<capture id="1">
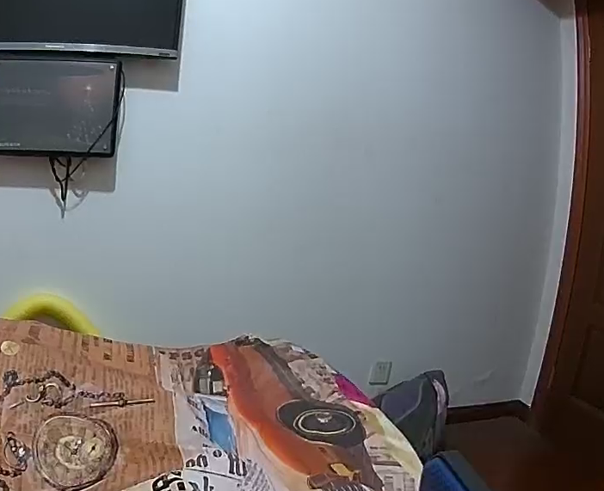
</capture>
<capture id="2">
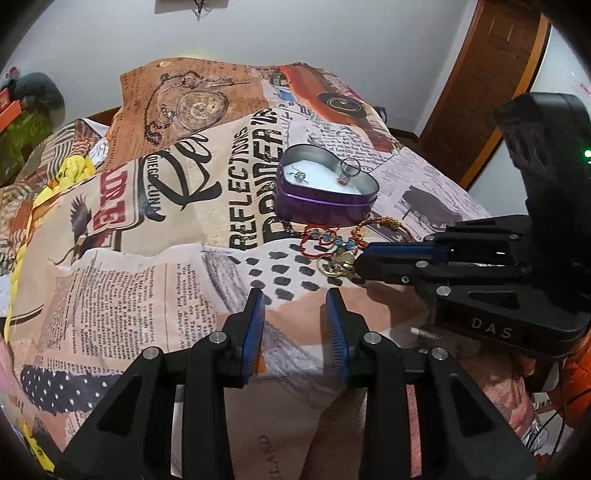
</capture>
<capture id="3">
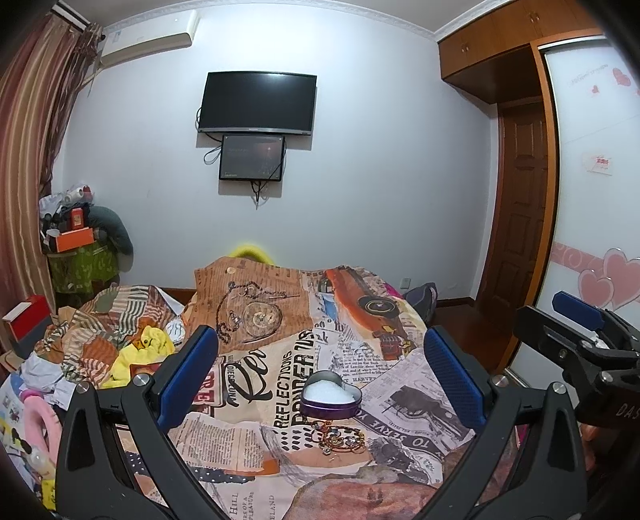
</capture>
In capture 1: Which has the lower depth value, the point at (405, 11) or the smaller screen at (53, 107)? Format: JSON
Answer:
{"estimate": "smaller screen at (53, 107)"}
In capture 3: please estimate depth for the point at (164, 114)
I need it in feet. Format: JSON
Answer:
{"estimate_ft": 4}
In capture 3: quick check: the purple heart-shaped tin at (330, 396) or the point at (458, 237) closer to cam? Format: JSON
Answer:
{"estimate": "purple heart-shaped tin at (330, 396)"}
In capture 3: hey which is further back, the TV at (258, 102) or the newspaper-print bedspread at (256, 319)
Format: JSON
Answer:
{"estimate": "TV"}
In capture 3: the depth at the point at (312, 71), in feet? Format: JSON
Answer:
{"estimate_ft": 4}
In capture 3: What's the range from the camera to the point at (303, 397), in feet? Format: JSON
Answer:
{"estimate_ft": 1}
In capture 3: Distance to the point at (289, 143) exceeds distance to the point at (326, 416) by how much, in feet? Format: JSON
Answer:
{"estimate_ft": 4}
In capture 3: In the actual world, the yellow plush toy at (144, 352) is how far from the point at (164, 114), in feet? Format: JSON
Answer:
{"estimate_ft": 5}
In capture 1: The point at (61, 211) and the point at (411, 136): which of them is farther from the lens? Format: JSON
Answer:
{"estimate": "point at (411, 136)"}
